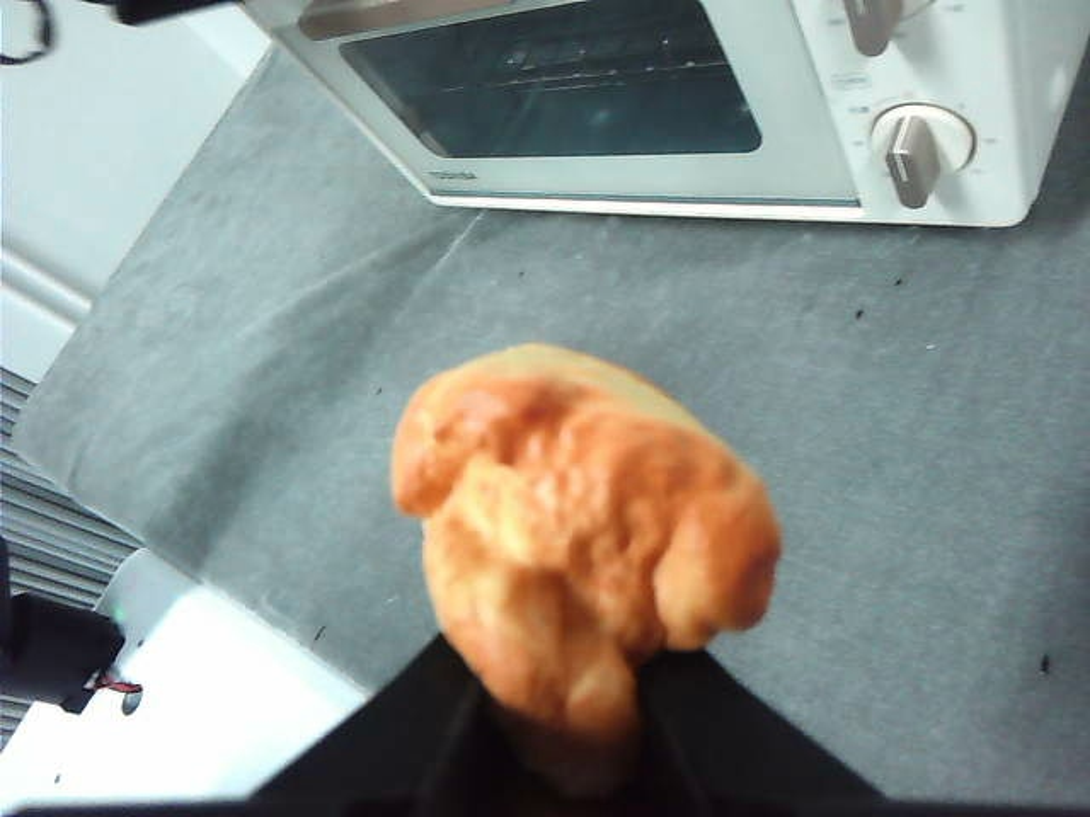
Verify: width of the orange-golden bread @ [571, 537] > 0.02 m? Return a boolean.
true
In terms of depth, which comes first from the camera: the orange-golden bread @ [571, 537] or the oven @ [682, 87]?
Closer: the orange-golden bread
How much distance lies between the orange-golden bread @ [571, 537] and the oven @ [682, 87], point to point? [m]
Approximately 0.301 m.
